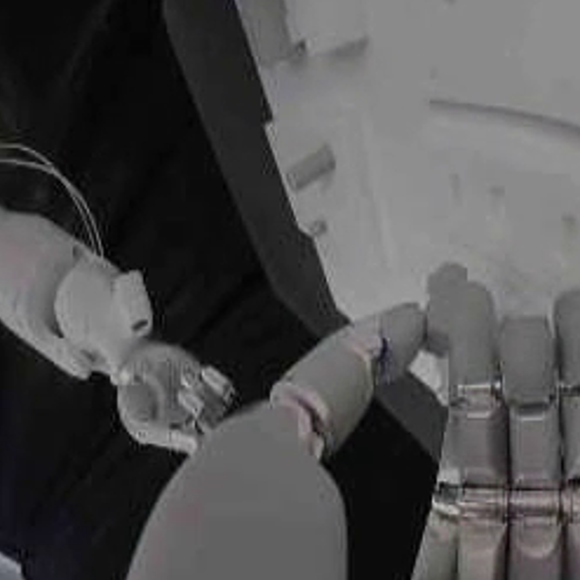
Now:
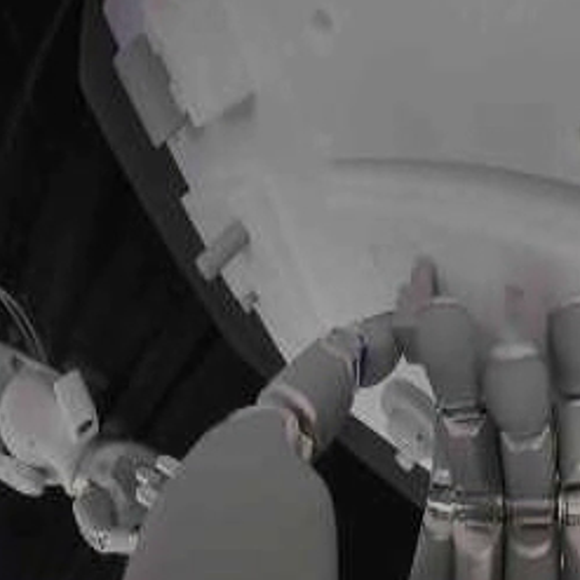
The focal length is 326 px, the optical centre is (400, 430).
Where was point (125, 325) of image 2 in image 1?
[171, 254]
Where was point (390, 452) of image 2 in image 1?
[428, 396]
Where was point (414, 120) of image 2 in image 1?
[505, 78]
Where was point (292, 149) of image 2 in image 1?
[393, 88]
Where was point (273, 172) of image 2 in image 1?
[370, 107]
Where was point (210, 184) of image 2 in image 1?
[304, 112]
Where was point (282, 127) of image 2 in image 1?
[388, 70]
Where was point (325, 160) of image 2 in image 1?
[422, 102]
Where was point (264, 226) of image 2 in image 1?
[351, 153]
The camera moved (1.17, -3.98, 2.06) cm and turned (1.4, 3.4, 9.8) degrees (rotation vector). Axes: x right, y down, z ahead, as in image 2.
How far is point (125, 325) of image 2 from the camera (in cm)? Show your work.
Match in image 1: (171, 254)
Lens distortion: too large to triangulate
Estimated depth ≈ 89.1 cm
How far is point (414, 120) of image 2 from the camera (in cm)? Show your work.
Match in image 1: (505, 78)
Lens distortion: too large to triangulate
Estimated depth ≈ 7.6 cm
